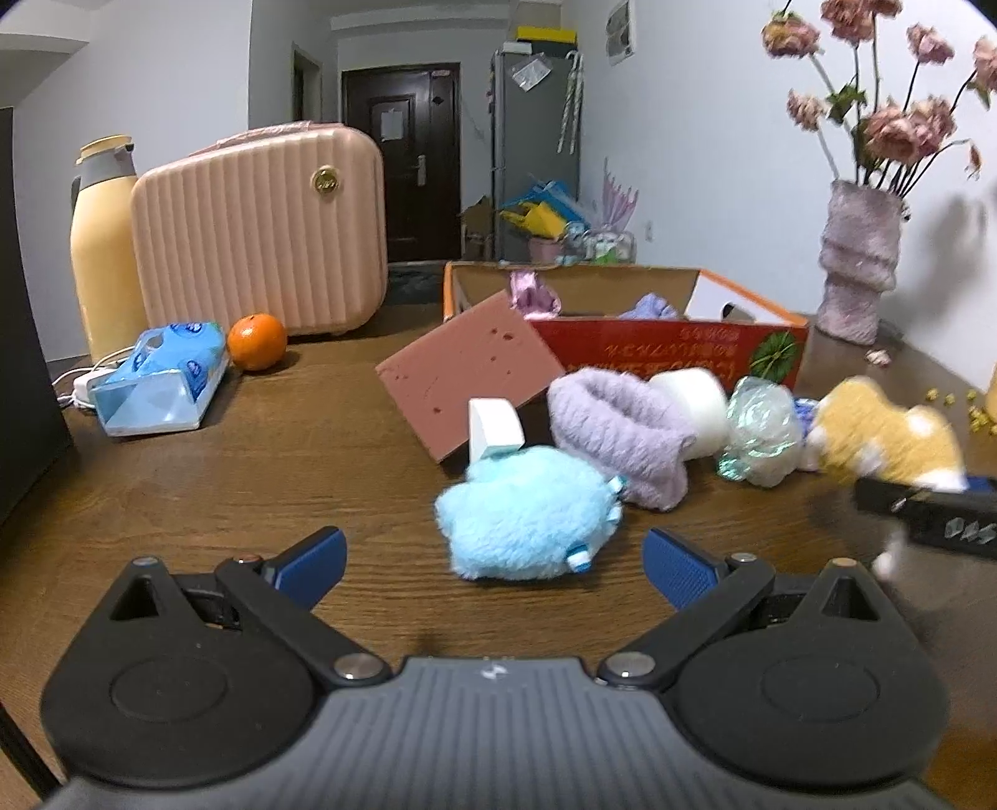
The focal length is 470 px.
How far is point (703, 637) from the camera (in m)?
0.066
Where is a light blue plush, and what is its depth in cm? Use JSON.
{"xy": [524, 511], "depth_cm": 20.7}
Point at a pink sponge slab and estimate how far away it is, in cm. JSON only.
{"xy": [462, 374], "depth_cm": 28.9}
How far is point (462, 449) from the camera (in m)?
0.314
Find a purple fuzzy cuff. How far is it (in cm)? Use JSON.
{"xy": [614, 430], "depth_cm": 24.4}
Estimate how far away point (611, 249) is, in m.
1.888
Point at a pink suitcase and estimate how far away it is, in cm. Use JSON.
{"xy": [262, 231], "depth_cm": 42.8}
